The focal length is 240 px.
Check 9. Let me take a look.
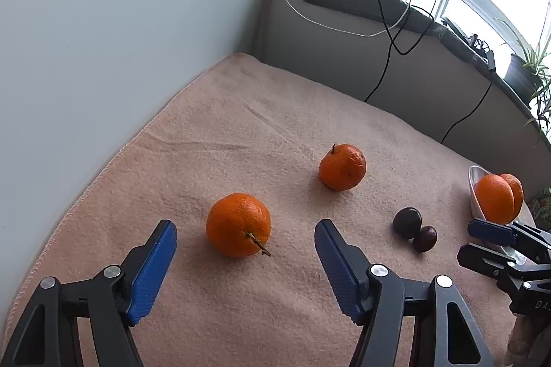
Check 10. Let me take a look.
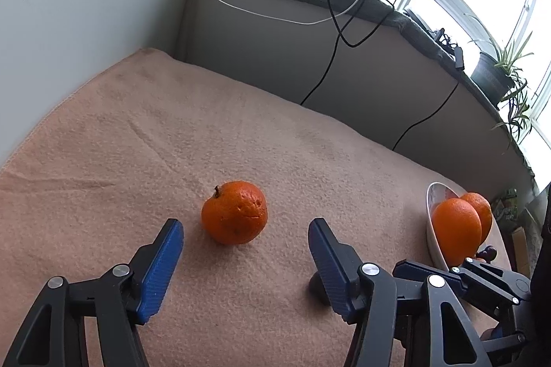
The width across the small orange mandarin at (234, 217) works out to 0.039 m.
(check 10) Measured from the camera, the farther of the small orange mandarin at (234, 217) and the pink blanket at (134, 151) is the pink blanket.
